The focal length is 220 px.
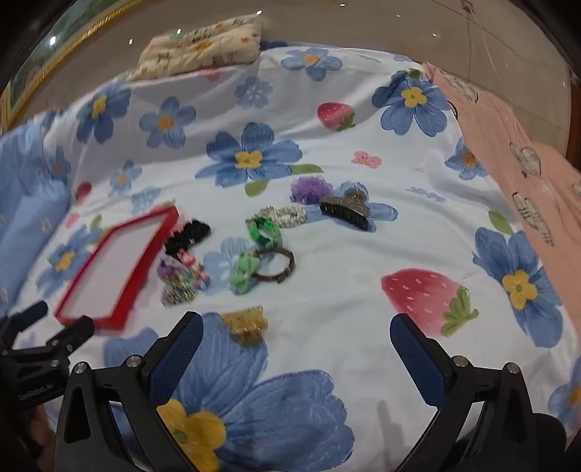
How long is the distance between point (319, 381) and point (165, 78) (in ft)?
2.77

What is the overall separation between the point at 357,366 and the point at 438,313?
0.11 metres

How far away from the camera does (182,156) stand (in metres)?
0.58

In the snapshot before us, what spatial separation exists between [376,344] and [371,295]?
0.06 m

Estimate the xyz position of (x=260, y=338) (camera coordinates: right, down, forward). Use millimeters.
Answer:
(-35, 90, 211)

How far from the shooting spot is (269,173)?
56.0 centimetres

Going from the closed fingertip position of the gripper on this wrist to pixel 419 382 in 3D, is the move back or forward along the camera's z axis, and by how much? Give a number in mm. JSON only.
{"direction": "back", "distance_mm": 60}

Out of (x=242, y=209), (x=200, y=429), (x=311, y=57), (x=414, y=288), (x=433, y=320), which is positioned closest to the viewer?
(x=200, y=429)

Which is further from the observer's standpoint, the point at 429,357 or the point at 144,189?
the point at 144,189

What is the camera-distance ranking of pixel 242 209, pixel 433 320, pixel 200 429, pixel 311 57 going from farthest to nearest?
pixel 311 57
pixel 242 209
pixel 433 320
pixel 200 429

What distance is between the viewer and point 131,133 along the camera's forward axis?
49.3 cm

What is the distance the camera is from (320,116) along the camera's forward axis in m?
0.58

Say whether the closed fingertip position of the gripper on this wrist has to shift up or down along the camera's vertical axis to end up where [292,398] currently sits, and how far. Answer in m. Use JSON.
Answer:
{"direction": "down", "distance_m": 0.092}

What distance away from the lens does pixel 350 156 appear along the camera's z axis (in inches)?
22.35

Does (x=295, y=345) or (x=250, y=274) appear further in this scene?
(x=250, y=274)

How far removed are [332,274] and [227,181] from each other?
42.2 cm

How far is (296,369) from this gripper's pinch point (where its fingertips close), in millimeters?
92

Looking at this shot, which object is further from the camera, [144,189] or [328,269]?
[144,189]

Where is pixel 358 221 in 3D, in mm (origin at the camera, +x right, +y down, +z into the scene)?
(97, -42, 329)

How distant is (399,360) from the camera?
17.3 centimetres

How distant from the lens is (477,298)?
0.20 m

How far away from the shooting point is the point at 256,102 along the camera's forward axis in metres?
0.55

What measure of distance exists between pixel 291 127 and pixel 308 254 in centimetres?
46.3

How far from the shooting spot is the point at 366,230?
0.33 m

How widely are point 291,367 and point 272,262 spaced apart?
0.525 feet

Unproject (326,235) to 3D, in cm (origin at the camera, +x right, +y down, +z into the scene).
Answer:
(4.8, -2.1, 33.7)

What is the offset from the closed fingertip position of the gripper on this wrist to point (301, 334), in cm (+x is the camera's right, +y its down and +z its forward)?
(0.5, 4.9, 8.5)
